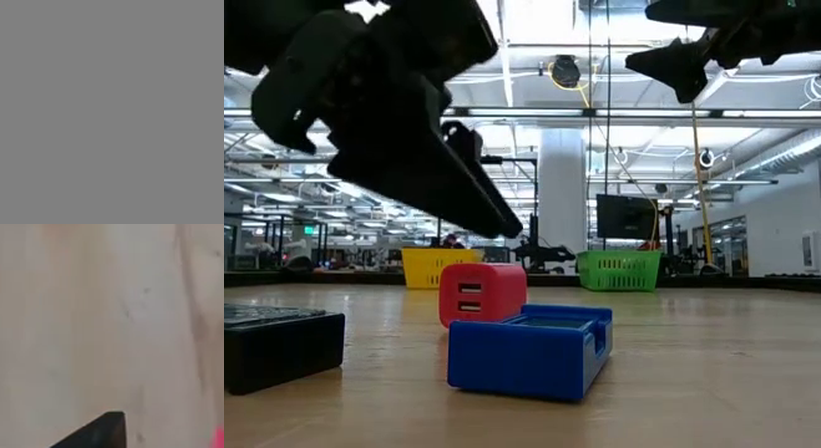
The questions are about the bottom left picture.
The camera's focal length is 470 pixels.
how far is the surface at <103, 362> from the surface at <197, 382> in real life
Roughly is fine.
Estimated: 4 centimetres.
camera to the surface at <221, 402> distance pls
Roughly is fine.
Depth: 16 centimetres.
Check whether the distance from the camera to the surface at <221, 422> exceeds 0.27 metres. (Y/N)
N
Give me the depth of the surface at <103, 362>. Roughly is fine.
19 centimetres or so.
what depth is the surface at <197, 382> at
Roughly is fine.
17 centimetres or so.
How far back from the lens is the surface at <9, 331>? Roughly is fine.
Roughly 20 centimetres.
